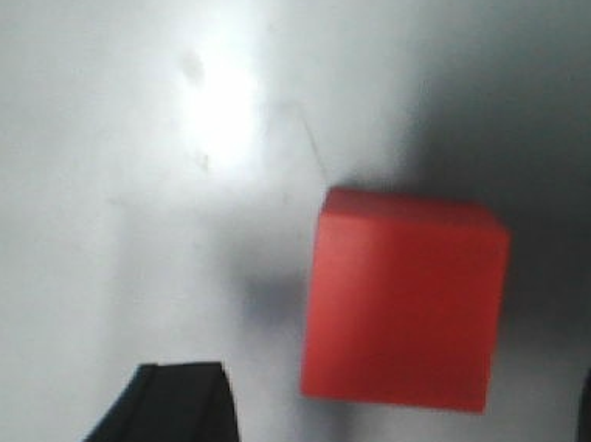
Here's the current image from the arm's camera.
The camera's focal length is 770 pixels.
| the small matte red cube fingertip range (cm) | 2.4 |
